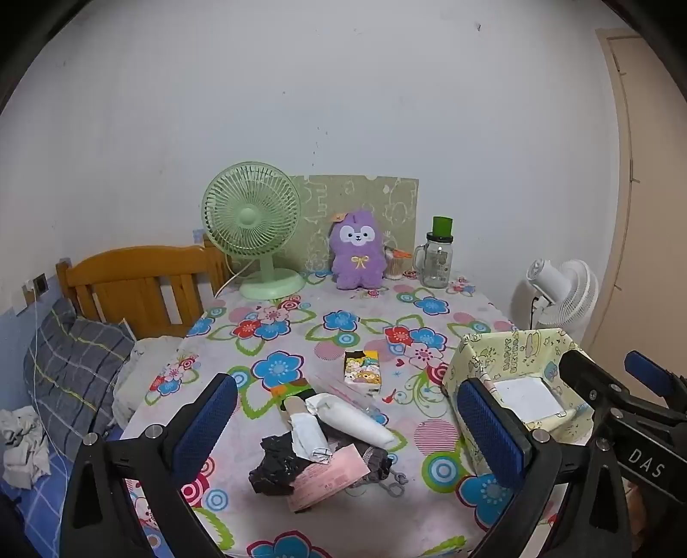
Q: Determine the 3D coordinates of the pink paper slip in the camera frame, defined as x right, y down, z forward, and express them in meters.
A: [-0.024, 0.174, 0.210]
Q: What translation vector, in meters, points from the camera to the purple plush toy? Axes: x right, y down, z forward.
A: [0.032, -0.087, 0.647]
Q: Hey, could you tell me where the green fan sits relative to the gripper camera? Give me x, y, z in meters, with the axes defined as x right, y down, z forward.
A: [-0.188, -0.194, 0.477]
